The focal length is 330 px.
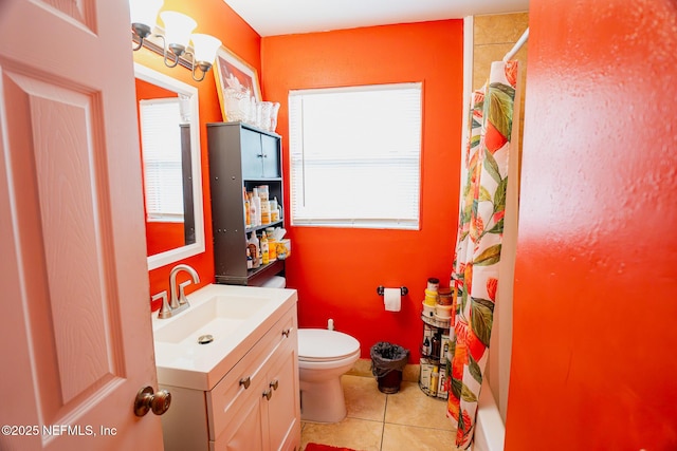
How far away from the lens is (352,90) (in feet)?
7.57

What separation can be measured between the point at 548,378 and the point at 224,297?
1.44 metres

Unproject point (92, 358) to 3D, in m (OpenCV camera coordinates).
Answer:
(-0.48, 0.26, 0.64)

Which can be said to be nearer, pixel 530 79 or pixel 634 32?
pixel 634 32

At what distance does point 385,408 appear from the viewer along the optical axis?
2150 mm

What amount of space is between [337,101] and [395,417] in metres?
2.12

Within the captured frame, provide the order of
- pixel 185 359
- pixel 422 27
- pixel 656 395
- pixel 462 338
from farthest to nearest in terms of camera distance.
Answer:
1. pixel 422 27
2. pixel 462 338
3. pixel 185 359
4. pixel 656 395

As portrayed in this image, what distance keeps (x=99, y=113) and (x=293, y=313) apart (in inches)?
49.1

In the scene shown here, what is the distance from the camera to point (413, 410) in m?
2.13

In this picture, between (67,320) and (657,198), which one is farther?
(67,320)

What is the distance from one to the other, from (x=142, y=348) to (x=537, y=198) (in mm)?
956

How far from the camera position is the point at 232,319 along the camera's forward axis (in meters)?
1.66

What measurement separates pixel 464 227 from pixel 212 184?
57.7 inches

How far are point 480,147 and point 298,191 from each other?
1.32 meters

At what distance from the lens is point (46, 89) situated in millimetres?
552

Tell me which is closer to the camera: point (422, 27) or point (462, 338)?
point (462, 338)

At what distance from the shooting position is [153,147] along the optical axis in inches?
58.7

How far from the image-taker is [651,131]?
400 mm

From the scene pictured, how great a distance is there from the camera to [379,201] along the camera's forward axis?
237cm

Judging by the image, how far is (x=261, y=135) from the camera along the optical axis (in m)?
2.08

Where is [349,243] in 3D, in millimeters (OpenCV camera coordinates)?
(82, 132, 2436)

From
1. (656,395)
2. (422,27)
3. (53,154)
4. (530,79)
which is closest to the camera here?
(656,395)

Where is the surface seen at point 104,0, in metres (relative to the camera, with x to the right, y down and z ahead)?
(-0.47, -0.45, 0.66)
